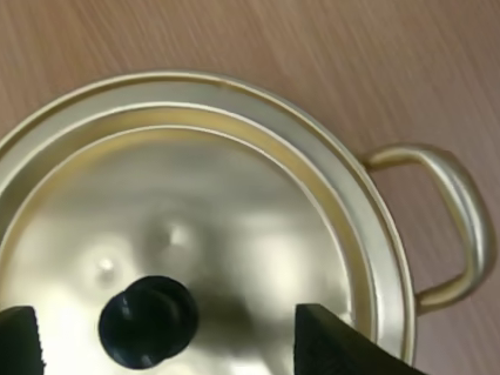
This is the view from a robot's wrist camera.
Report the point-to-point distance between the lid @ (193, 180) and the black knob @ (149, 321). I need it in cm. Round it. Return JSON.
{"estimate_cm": 6}

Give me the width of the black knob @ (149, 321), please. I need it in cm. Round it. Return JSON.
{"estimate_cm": 3}

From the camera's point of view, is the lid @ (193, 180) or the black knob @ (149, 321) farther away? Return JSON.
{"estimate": "lid"}

